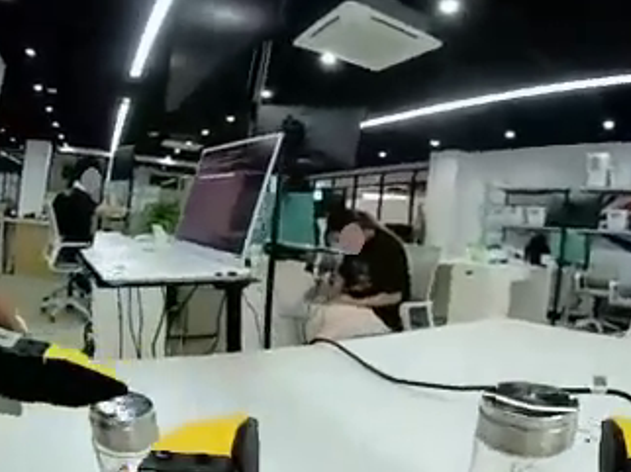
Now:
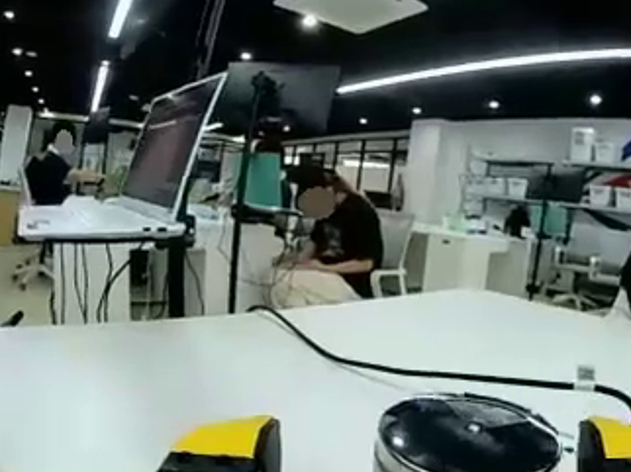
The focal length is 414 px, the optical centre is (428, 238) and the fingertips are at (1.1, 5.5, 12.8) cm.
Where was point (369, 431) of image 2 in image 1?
[430, 434]
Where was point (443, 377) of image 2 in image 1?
[482, 389]
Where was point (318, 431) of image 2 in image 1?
[395, 436]
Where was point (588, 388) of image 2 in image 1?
[602, 392]
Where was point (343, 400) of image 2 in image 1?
[409, 413]
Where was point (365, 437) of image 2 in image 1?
[428, 439]
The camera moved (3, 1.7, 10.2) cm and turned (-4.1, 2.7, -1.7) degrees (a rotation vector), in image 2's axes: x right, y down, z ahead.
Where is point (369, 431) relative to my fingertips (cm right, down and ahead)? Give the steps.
Same point in image 1: (430, 434)
Lens distortion: too large to triangulate
Depth ≈ 30.8 cm
Right of the camera ≈ -4.8 cm
Down from the camera ≈ 15.7 cm
Offset = (right, down, depth) - fingertips = (-4.8, 15.7, 30.8) - (1.1, 5.5, 12.8) = (-5.9, 10.2, 18.0) cm
Between the fingers? no
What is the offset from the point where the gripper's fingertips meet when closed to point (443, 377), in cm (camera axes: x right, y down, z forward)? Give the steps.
Same point in image 1: (482, 389)
Lens distortion: too large to triangulate
Depth ≈ 38.5 cm
Right of the camera ≈ 1.5 cm
Down from the camera ≈ 13.4 cm
Offset = (right, down, depth) - fingertips = (1.5, 13.4, 38.5) - (1.1, 5.5, 12.8) = (0.4, 7.9, 25.7) cm
Between the fingers? no
